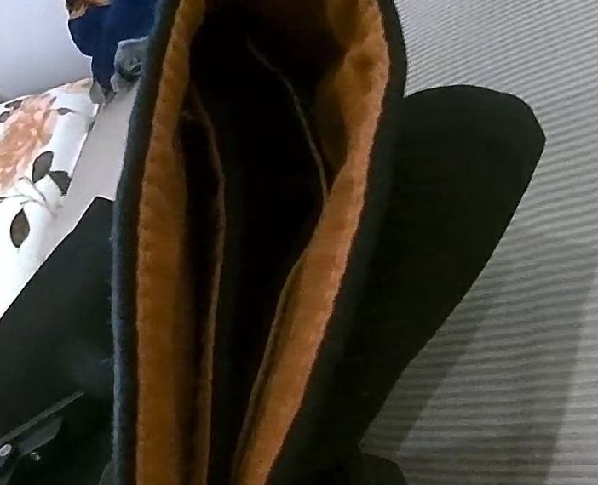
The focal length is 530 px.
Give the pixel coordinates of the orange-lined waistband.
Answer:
(183, 213)

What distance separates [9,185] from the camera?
65.6 centimetres

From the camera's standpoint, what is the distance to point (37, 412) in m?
0.20

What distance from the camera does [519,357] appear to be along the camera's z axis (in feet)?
0.44

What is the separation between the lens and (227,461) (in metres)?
0.08

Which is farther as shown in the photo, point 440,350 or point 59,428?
point 59,428

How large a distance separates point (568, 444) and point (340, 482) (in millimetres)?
70

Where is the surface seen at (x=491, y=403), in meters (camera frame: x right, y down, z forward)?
(0.055, 0.044, 0.136)

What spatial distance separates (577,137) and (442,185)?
0.242ft

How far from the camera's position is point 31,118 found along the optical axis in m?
0.70

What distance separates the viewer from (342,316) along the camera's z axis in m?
0.07

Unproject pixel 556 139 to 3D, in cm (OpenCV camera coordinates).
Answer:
(8.2, -3.3, 15.1)

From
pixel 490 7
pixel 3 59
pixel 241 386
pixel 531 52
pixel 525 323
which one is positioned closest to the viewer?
pixel 241 386

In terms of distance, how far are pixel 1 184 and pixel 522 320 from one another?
0.73m

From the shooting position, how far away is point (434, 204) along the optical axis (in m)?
0.10

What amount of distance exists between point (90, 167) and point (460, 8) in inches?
19.83

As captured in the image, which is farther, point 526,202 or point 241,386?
point 526,202

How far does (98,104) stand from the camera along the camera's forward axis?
2.218ft
